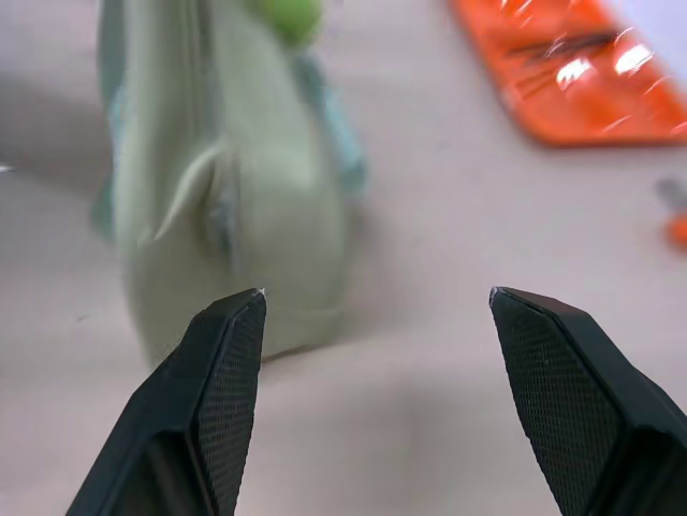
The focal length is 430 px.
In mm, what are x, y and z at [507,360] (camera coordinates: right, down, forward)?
(38, 23, 95)

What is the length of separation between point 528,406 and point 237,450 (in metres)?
0.056

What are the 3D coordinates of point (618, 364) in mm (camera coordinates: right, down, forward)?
(44, 17, 65)

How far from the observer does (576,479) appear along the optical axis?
0.068m

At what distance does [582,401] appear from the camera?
66 millimetres

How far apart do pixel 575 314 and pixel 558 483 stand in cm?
2.9

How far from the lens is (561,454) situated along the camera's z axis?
0.071 metres

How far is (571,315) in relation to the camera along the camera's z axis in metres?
0.076

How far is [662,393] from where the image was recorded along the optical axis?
2.43 inches

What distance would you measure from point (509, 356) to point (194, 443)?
0.067m

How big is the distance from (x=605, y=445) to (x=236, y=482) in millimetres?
59

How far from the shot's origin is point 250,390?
0.085 meters

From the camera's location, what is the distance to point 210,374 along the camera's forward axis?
0.065 m

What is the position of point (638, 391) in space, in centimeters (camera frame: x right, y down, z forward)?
(4.4, 2.0, 6.1)

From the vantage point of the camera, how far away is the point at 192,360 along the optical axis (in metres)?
0.067

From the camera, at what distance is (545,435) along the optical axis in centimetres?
7.6
